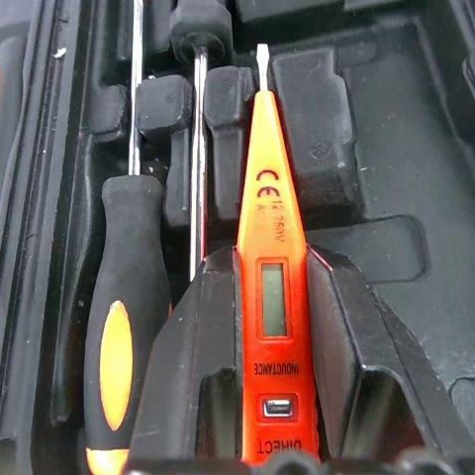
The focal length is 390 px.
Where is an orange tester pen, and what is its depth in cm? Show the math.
Pixel: (270, 287)
Endpoints: (239, 254), (306, 252)
Span in pixels = sqrt((306 - 239)**2 + (254 - 252)**2) = 67 px
Real span ~ 1.6 cm
Distance from the camera = focal length * real span / span in pixels = 390 * 1.6 / 67 = 9.3 cm
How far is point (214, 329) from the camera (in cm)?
6.7
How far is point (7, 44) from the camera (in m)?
0.146
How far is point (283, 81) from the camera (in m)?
0.114
